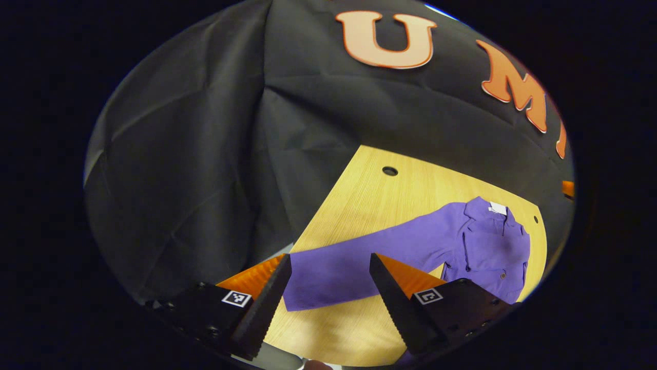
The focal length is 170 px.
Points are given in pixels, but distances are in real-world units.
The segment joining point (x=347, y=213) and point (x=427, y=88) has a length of 20 inches.
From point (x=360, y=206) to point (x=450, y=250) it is 10 inches.
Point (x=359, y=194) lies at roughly 17 inches from the camera.
